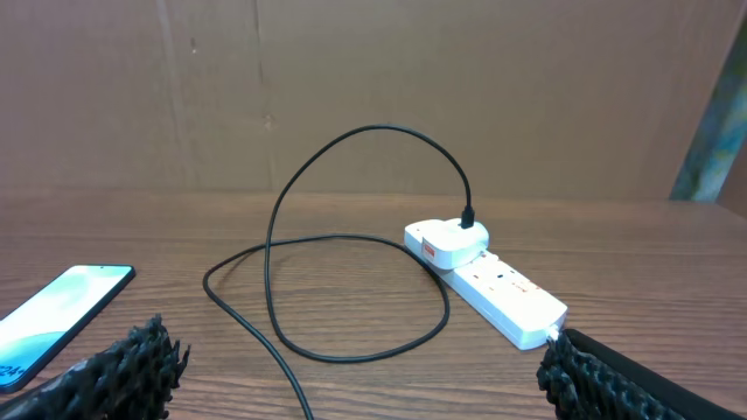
tool tip to the phone, distance please
[cm]
39.3cm.
